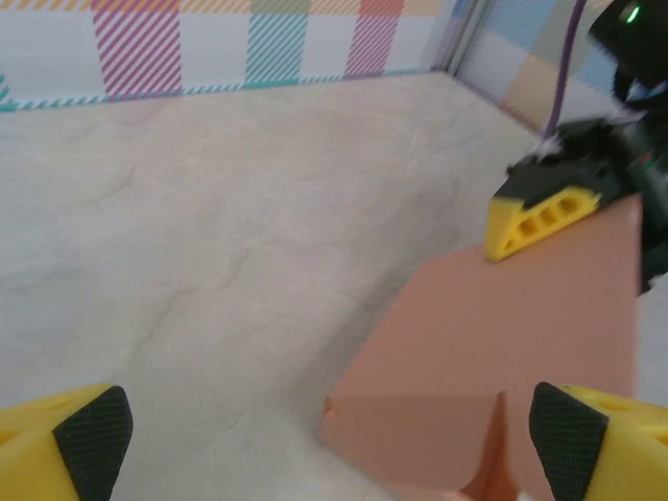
Seen from the camera, of the spot at pixel [224, 330] and the spot at pixel [562, 476] the further one is the spot at pixel [224, 330].
Seen from the camera, of the spot at pixel [20, 212] and the spot at pixel [620, 62] the further one is the spot at pixel [20, 212].
Seen from the camera, of the spot at pixel [62, 105] and the spot at pixel [240, 273] the further one is the spot at pixel [62, 105].
Relative to the camera, the spot at pixel [103, 219] sits at a depth of 325 millimeters.
The actual distance between the spot at pixel [562, 476] and the spot at pixel [103, 219] is close to 340 millimeters.
